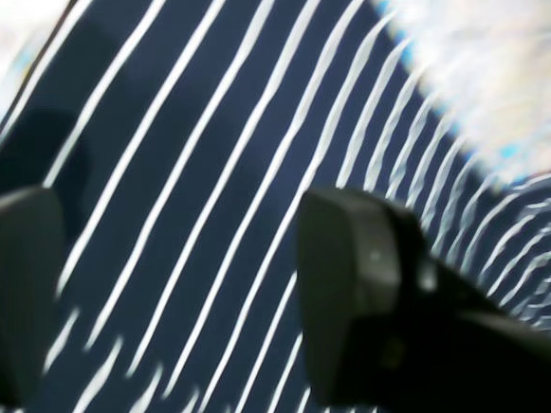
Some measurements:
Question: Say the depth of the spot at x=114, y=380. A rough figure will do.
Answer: I'd say 9 in.

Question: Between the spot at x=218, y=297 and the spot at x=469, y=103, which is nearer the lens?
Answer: The spot at x=218, y=297 is the nearer one.

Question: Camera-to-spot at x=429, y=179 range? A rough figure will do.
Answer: It's about 16 in away.

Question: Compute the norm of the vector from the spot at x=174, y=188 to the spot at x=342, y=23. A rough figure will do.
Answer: Approximately 6 in.

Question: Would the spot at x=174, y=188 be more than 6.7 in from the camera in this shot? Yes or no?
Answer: yes

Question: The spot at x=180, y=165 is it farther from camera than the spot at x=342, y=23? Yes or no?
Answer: no

